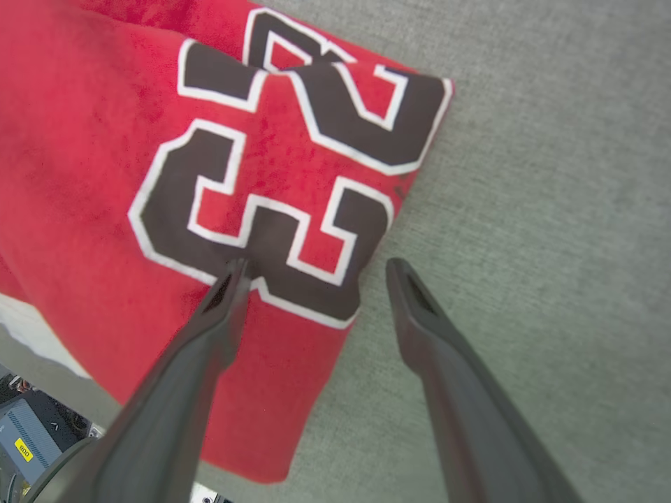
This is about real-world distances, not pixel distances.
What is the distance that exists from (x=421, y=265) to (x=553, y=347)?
0.05m

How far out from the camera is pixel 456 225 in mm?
118

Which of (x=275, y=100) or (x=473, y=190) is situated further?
(x=473, y=190)

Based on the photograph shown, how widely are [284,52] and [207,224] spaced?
0.201 ft

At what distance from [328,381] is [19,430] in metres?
0.53

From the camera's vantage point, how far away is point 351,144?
0.10 m

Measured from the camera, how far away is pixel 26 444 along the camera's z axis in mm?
410

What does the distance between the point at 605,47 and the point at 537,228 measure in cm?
5.9

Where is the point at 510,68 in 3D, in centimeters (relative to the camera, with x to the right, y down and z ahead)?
(5.5, -5.8, 11.0)

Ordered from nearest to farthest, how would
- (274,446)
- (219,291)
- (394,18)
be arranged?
(219,291) < (394,18) < (274,446)

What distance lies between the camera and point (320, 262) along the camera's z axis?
10.5cm

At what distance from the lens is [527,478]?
0.06 m

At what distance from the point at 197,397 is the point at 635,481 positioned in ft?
0.53

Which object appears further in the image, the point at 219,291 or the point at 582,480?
the point at 582,480

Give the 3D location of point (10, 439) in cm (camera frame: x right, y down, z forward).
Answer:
(-43.5, 25.3, 41.2)

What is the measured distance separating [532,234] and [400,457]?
98 mm

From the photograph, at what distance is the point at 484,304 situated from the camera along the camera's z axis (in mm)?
121

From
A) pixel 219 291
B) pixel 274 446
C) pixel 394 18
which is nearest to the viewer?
pixel 219 291

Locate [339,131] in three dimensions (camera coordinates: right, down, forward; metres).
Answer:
(0.001, -0.035, 0.098)

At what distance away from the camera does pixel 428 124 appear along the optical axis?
0.10 m

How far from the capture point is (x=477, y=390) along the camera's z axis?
0.227ft

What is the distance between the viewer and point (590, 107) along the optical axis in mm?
109
